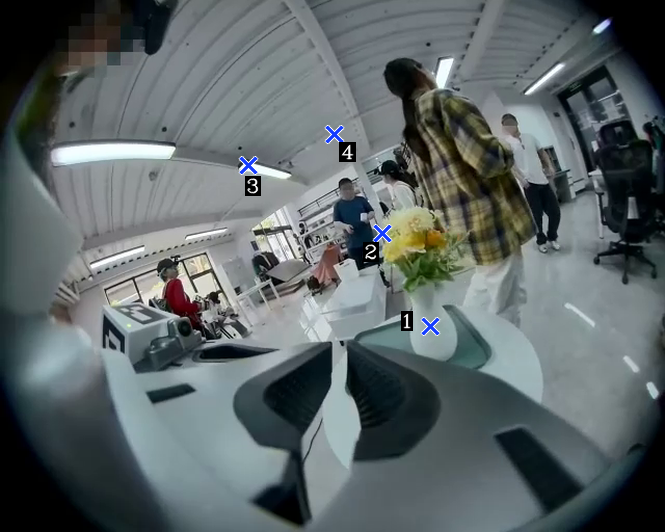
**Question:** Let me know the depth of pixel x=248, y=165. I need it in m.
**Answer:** around 1.86 m

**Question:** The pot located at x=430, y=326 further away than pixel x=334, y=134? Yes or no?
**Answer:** no

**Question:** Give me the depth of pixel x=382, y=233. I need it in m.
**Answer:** around 3.53 m

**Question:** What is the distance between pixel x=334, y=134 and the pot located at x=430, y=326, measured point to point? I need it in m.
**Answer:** around 3.33 m

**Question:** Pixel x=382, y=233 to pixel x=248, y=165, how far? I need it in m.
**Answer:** around 2.95 m

